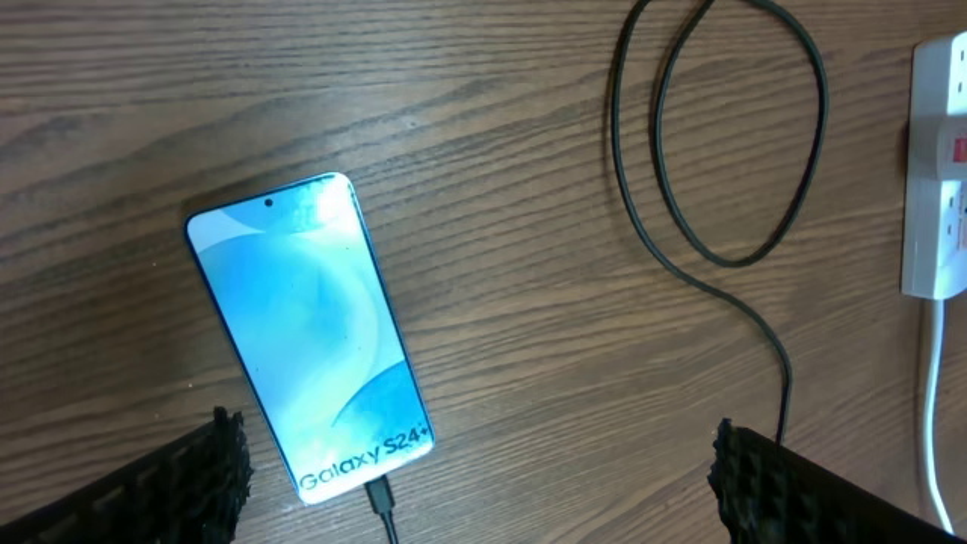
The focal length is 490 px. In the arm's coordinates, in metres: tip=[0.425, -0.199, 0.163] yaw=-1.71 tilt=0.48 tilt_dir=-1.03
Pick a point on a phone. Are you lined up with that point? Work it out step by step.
Phone: at (280, 244)
Going straight down, the gripper lands at: (359, 292)
Gap right in the picture ~ -0.035 m
Gap up in the picture ~ 0.024 m
Picture right, in the arm's axes = (cos(yaw), sin(yaw)) = (cos(-1.71), sin(-1.71)) = (-0.139, -0.990)
Picture up, in the arm's axes = (-sin(yaw), cos(yaw)) = (0.990, -0.139)
Move = gap right * picture right + gap up * picture up = -0.035 * (-0.139, -0.990) + 0.024 * (0.990, -0.139) = (0.029, 0.031) m
Goal = tip + move = (0.425, -0.199) + (0.029, 0.031) = (0.454, -0.168) m
Length of the move = sqrt(0.029**2 + 0.031**2) = 0.042 m
Lined up (within 0.02 m)? 0.042 >= 0.02, so no
